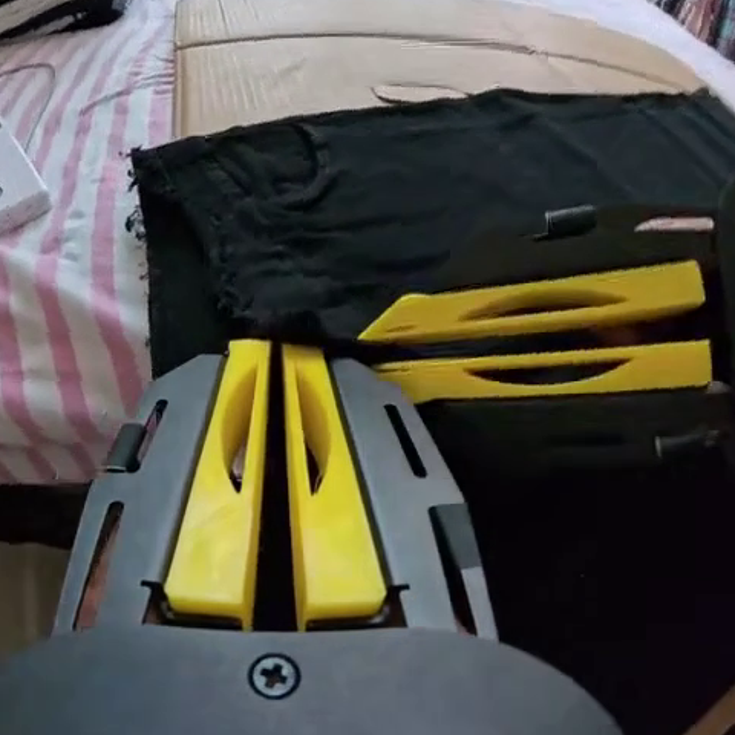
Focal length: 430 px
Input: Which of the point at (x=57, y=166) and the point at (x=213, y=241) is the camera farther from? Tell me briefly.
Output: The point at (x=57, y=166) is more distant.
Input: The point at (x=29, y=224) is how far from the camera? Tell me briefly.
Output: That's 29.2 cm.
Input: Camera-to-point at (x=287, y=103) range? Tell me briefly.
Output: Looks like 42.2 cm.
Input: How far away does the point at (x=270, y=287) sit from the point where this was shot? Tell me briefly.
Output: I'd estimate 25.8 cm.
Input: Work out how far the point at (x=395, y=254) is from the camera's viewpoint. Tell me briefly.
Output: The depth is 30.8 cm.
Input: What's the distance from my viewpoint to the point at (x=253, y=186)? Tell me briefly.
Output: The camera is 31.5 cm from the point at (x=253, y=186).
